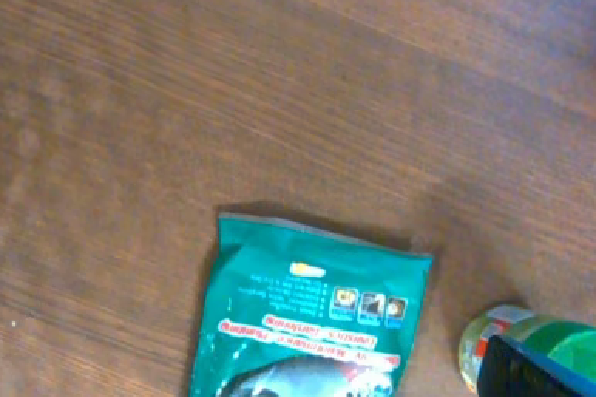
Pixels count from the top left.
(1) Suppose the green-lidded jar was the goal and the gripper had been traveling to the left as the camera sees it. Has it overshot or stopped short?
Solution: overshot
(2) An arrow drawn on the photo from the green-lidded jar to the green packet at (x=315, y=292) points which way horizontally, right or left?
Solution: left
